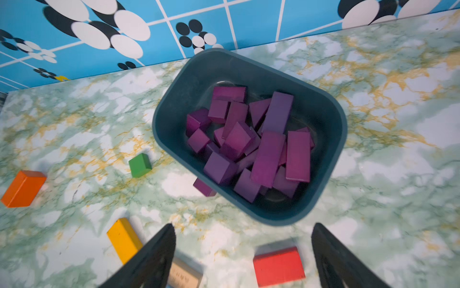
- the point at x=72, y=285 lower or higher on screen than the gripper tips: lower
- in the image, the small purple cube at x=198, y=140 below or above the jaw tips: above
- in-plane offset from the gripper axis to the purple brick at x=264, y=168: right: 3.1 centimeters, down: 3.1 centimeters
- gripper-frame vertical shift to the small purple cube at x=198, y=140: down: 2.4 centimeters
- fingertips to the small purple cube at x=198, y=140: 17.6 centimeters
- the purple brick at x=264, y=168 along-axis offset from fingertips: 10.4 centimeters
